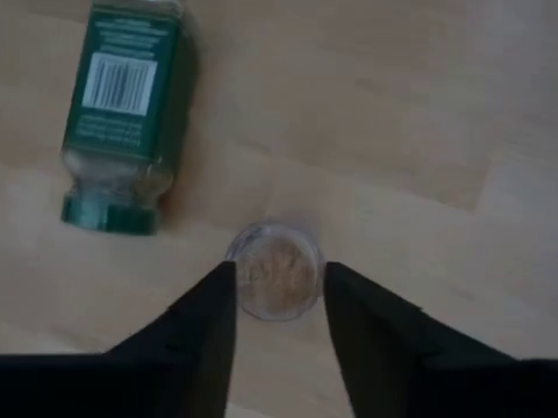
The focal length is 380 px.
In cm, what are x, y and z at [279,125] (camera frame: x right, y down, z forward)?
(0.0, -4.3, 19.6)

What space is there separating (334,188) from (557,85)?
0.385ft

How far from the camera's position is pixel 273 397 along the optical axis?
0.634 ft

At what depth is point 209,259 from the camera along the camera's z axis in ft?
0.640

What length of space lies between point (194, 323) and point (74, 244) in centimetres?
16.2

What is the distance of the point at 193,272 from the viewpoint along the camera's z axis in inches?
7.69

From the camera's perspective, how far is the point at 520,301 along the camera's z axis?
0.192m

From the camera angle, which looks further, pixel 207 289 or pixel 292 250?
pixel 292 250

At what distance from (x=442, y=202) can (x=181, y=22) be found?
0.148 m

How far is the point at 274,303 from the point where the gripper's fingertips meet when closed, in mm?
27

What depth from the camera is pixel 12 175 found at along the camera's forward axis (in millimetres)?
198

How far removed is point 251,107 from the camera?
0.643 ft

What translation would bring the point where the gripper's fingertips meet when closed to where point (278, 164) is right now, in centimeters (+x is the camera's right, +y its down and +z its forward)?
(-0.2, -4.2, 8.6)

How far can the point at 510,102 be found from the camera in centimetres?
19.4

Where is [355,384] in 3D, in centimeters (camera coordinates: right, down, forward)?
(1.7, 3.9, 8.5)

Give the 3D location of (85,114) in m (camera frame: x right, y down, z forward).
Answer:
(-0.082, -0.040, 0.153)

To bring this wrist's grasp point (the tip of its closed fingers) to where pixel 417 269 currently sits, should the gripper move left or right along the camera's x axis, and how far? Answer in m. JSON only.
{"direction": "right", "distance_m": 0.067}

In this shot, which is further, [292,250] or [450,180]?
[450,180]

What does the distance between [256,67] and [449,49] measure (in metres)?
0.096

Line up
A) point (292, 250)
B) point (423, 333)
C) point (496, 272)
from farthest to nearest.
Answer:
1. point (496, 272)
2. point (292, 250)
3. point (423, 333)

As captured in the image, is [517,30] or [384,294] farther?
[517,30]

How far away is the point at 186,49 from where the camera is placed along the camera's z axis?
0.170 metres

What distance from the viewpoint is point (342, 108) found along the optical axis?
19.5cm

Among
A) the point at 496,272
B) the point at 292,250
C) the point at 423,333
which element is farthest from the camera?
the point at 496,272

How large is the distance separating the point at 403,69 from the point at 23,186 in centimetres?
21.2

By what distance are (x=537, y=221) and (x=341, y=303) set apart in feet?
0.493

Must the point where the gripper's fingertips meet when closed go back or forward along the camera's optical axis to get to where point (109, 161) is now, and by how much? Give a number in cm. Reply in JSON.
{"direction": "forward", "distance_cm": 4.4}
